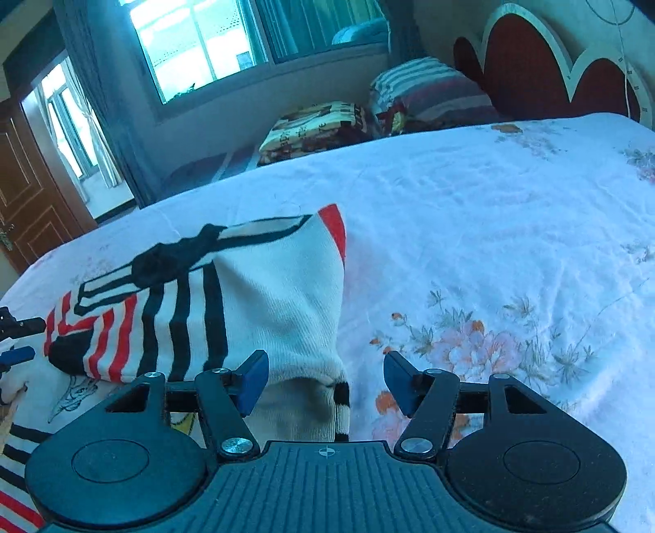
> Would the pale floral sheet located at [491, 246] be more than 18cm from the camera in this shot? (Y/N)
Y
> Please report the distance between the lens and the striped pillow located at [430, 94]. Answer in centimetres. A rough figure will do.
Estimated at 109cm.
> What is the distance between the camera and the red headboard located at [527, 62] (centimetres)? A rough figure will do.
About 84cm.
